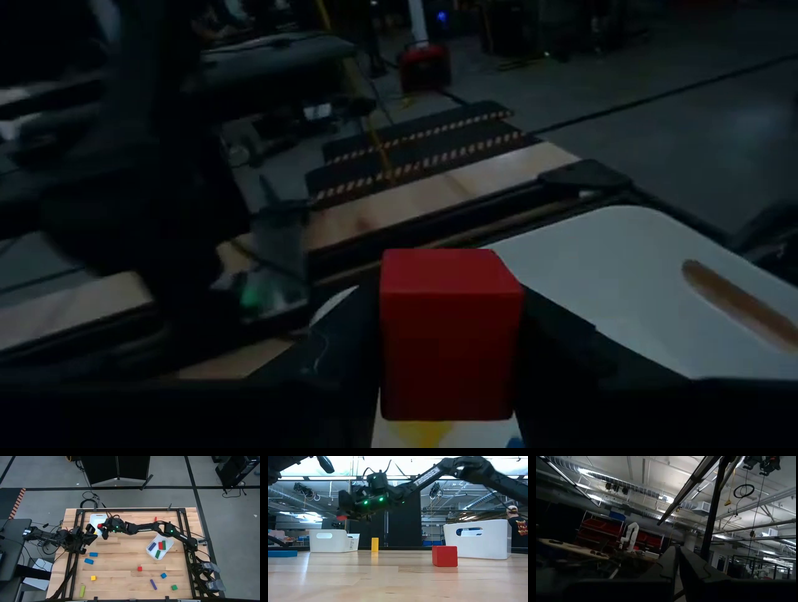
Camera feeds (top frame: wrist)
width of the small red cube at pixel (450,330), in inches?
1.1 inches
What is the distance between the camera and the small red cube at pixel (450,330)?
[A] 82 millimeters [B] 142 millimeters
A
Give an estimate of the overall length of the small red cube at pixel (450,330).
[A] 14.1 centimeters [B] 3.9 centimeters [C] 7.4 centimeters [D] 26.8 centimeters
B
